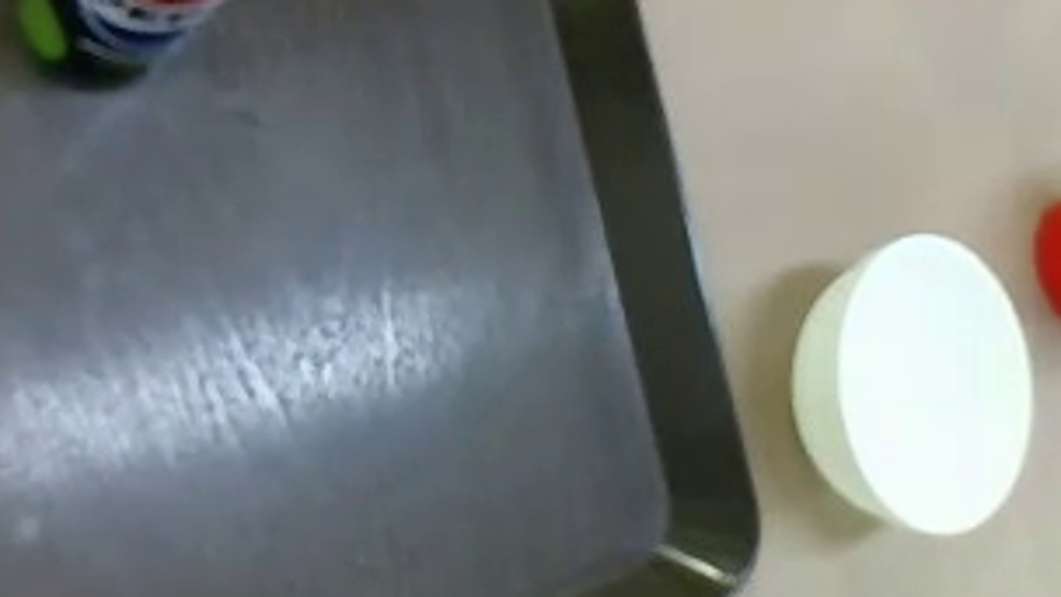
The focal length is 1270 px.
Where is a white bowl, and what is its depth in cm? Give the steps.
Location: (912, 371)
Edge pixels: (912, 239), (912, 528)
Size in pixels = 528 - 239 = 289 px
Real size: about 10.8 cm
Depth = focal length * real size / size in pixels = 1270 * 10.8 / 289 = 47.5 cm
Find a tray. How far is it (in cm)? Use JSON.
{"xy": [270, 378], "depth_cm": 35.1}
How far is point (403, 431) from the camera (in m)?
0.376
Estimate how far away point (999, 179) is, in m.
0.595
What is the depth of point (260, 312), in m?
0.353
